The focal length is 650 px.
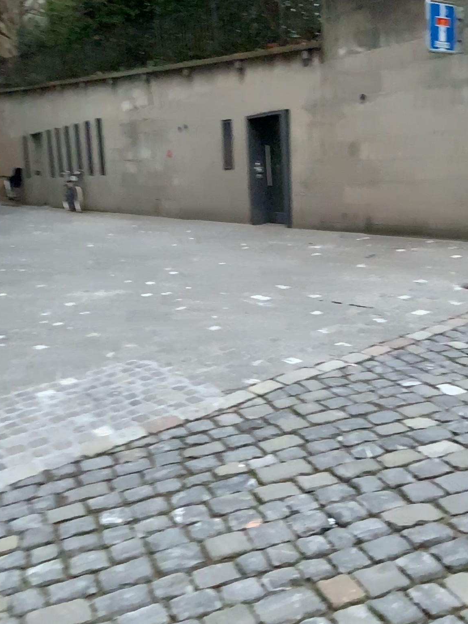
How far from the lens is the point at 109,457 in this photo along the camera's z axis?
3.05 m

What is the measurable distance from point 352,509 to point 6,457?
1.70 meters

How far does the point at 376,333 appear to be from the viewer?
14.9 ft

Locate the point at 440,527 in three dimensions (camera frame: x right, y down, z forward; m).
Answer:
(0.71, 0.74, 2.26)

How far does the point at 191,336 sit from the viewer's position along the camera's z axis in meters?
4.82

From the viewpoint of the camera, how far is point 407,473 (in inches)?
104

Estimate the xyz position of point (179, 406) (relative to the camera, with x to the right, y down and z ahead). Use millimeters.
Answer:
(-303, 522, 3570)

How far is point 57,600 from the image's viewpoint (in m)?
2.07

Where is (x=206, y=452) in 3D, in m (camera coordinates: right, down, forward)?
(-0.13, 0.65, 3.02)

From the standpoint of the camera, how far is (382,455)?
111 inches

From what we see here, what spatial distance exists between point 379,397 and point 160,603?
5.98 feet

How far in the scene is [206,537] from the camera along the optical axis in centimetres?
234

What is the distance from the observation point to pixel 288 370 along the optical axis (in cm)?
401

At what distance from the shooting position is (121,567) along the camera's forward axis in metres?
2.21

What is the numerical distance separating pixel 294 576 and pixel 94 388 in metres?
2.18

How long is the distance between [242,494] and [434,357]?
1902 mm
